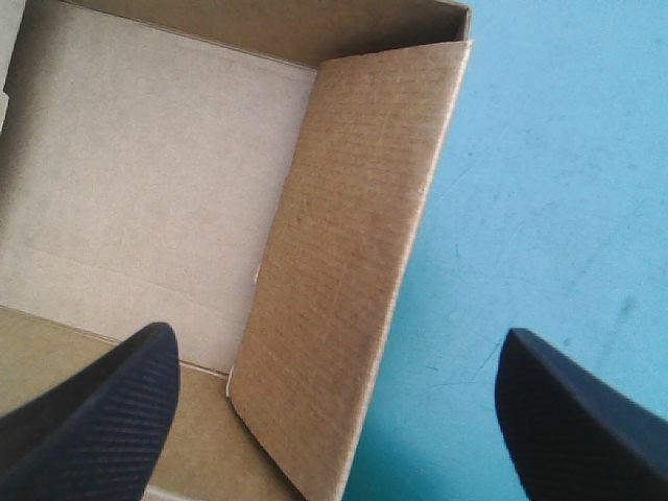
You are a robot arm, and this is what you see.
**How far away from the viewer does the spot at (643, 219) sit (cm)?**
The spot at (643, 219) sits about 28.3 cm away.

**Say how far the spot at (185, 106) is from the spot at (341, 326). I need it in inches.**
The distance is about 6.7 in.

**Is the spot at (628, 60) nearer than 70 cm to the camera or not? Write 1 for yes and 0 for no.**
1

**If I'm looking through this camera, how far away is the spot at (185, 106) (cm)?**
It's about 29.4 cm away.

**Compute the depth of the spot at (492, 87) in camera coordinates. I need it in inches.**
Close to 11.3 in.

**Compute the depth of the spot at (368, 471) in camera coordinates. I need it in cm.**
Approximately 28.9 cm.

